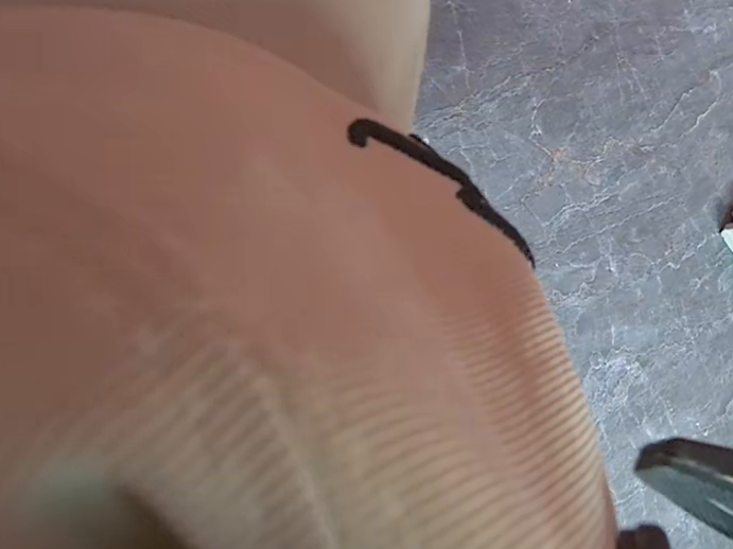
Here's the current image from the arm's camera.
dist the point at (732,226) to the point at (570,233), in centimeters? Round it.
16

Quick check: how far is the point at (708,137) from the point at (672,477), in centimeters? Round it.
45

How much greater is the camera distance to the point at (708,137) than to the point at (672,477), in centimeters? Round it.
38

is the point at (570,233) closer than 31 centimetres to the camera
No.

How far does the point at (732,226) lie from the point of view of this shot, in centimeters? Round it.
50

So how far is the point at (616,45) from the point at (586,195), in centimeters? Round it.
11

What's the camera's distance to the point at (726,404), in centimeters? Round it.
50

